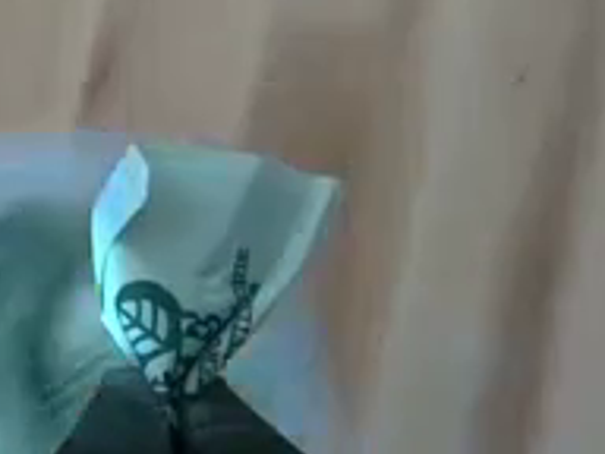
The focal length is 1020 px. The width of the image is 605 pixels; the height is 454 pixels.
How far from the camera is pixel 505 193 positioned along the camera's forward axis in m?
0.288

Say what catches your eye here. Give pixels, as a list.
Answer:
- packet (200,253)

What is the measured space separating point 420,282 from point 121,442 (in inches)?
7.95

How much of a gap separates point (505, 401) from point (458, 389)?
1.2cm

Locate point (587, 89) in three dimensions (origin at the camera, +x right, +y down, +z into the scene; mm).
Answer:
(73, -36, 293)

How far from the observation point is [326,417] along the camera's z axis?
10.87 inches

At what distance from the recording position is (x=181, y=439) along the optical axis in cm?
9.0

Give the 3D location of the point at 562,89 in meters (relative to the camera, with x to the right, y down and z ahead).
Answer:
(0.067, -0.036, 0.292)

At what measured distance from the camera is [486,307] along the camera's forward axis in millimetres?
284

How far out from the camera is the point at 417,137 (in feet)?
0.939

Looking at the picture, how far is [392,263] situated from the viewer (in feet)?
0.926

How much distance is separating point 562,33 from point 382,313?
8.9 cm

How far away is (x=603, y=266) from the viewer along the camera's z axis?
0.289 metres

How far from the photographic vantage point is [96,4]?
11.01 inches

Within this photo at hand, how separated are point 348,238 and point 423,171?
27 mm
